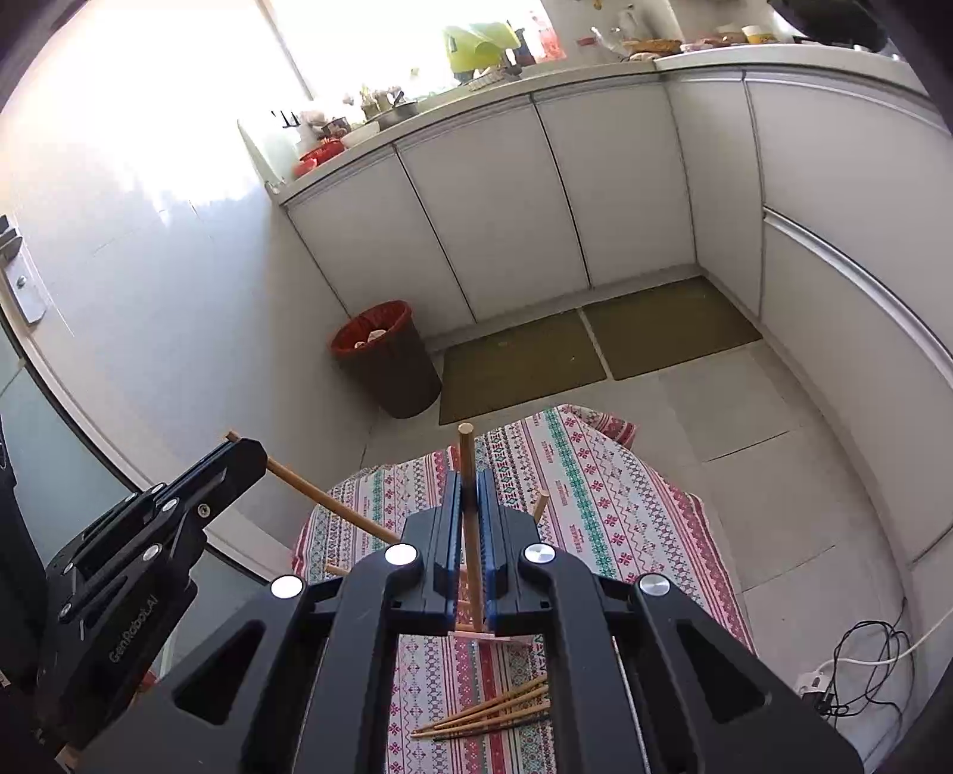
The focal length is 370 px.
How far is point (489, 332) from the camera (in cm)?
127.1
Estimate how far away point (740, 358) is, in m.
0.793
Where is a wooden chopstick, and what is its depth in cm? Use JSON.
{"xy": [528, 686], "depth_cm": 29.4}
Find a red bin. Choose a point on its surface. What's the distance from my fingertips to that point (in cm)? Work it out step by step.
Where the fingertips would meet: at (473, 494), depth: about 12.9 cm
Red bin: at (392, 367), depth: about 100.8 cm
Ahead = object depth - fingertip depth = 100.8 - 12.9 = 87.9 cm
Right of the fingertips: about -22.0 cm
Down from the fingertips: about -11.0 cm
Distance = sqrt(ahead^2 + right^2 + down^2) = sqrt(87.9^2 + (-22.0)^2 + (-11.0)^2) = 91.3 cm
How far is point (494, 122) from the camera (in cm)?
78.5
